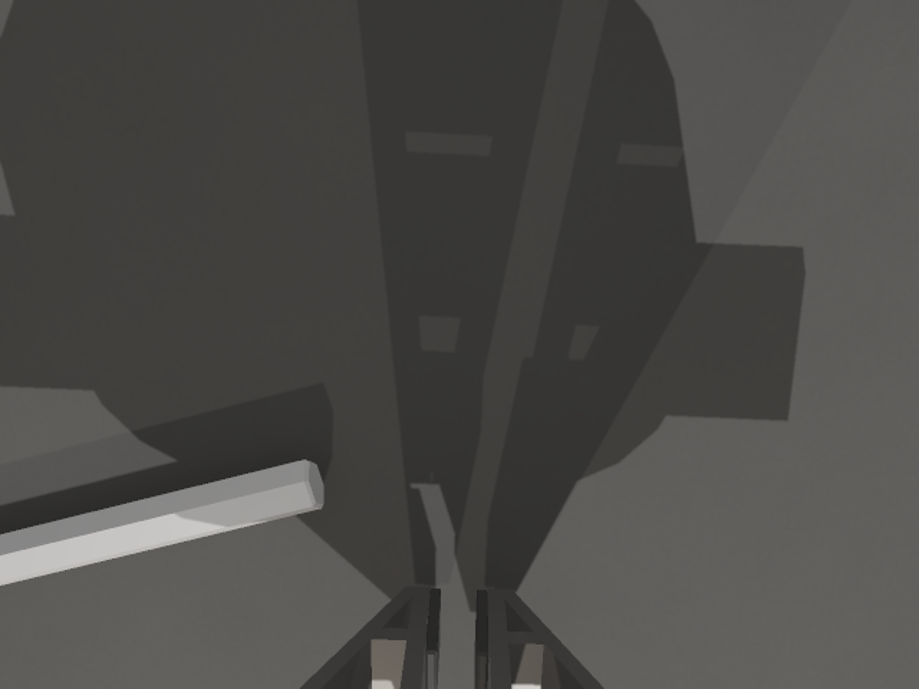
Check the distance from my fingertips to the driver bit at pixel <161, 521>. Give it in cm. Round it. Just the number.
Answer:
5
Which side of the fingers is point <22, 465> on, and how far over? Give it in cm. Round it. Just the number. Positive means right.
Answer:
-7
Calculate the tool-frame translation, excluding approach, that aligns the gripper with point <177, 455>. Give it in cm. Round it. Just the number. Positive means right and up.
Answer:
(-4, 2)
Sideways distance, fingertips to point <633, 121>? Give it in cm. Round it. Just the number. Count right as positive.
Answer:
2
How far from the camera would you say point <22, 465> is? Give it in cm. Round it. Just the number.
Answer:
12
